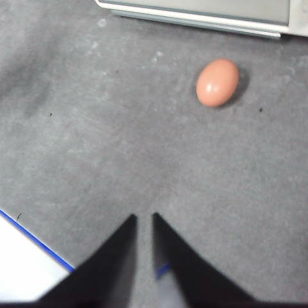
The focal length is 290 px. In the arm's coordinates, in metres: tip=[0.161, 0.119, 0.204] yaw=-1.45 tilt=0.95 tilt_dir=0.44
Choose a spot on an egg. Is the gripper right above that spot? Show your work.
Egg: pixel (217, 83)
Spot straight below the gripper: (223, 276)
Error right in the image ≈ 0.026 m (measured parallel to the ground, though from here the point appears left of the landing spot)
Error up in the image ≈ 0.192 m
Image right, in the arm's axes = (cos(yaw), sin(yaw)) = (cos(-1.45), sin(-1.45)) = (0.121, -0.993)
Image up, in the arm's axes = (-sin(yaw), cos(yaw)) = (0.993, 0.121)
Move = error right * image right + error up * image up = 0.026 * (0.121, -0.993) + 0.192 * (0.993, 0.121) = (0.194, -0.003) m
Target = tip + move = (0.161, 0.119) + (0.194, -0.003) = (0.355, 0.116) m
Distance to move = sqrt(0.194^2 + (-0.003)^2) = 0.194 m
Lined up (within 0.02 m)? 0.194 >= 0.02, so no
